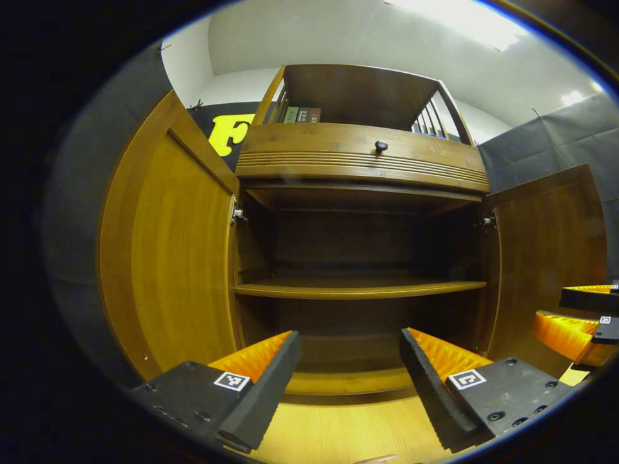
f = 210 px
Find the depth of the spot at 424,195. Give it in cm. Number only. 37.2
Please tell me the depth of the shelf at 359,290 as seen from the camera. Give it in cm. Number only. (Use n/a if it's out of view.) 36.1
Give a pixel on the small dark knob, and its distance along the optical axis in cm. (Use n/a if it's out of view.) 381,146, 35.3 centimeters
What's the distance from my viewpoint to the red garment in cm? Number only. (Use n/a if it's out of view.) n/a
